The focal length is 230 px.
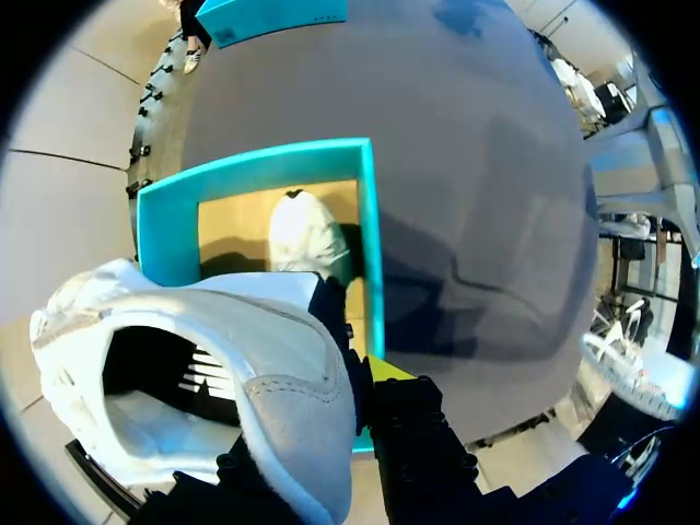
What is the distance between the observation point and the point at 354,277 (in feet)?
1.136

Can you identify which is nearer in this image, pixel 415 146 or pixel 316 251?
pixel 316 251

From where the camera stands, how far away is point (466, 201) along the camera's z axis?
33.5 cm

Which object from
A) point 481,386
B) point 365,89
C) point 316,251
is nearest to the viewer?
point 316,251

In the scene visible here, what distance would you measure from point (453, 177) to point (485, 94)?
0.744 feet

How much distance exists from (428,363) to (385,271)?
0.186 metres

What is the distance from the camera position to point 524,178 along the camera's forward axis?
0.324 meters

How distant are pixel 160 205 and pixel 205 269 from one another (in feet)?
0.465

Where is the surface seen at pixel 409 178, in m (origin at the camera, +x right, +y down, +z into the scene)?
(0.096, -0.139, 0.332)

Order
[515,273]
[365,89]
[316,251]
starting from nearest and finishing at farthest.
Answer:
[316,251], [365,89], [515,273]

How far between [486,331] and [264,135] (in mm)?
525

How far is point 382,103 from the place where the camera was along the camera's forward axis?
0.315 meters

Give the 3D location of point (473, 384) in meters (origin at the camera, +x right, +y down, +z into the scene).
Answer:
(0.254, 0.237, 0.377)

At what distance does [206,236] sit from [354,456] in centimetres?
55.8

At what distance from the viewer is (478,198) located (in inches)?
13.12

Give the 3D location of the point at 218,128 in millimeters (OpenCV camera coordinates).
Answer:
(-241, -259, 322)

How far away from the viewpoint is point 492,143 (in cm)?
31.8

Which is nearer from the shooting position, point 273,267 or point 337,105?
point 273,267

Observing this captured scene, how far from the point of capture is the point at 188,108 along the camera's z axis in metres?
0.314

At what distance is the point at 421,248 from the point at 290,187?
0.223 metres

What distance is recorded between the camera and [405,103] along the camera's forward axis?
0.314 m

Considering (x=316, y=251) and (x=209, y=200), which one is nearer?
(x=316, y=251)

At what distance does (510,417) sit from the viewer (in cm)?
39.5
